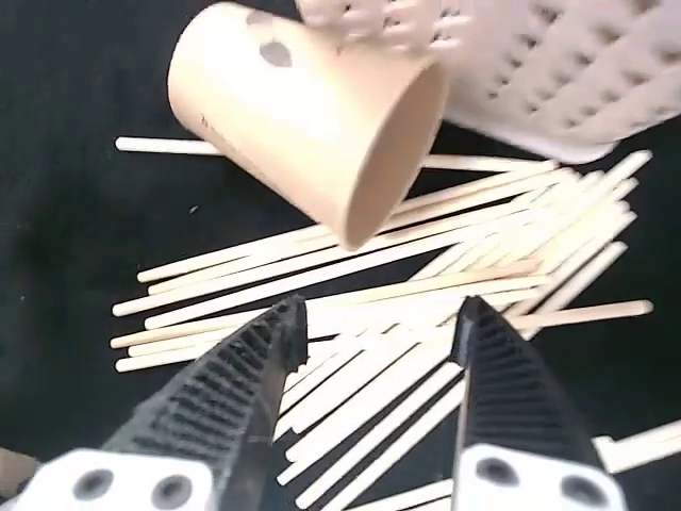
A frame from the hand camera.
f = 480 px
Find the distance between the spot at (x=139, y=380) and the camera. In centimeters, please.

about 22.7 cm

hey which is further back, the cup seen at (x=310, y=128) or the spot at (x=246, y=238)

the spot at (x=246, y=238)

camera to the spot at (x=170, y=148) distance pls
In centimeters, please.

about 22.8 cm

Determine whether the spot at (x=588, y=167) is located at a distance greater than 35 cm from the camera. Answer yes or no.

no

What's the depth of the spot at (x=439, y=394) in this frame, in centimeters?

about 21.3 cm

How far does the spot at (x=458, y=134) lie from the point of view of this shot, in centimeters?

about 21.6 cm

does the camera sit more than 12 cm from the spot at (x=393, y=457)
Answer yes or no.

yes

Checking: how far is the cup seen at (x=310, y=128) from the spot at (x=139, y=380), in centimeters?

about 15.1 cm

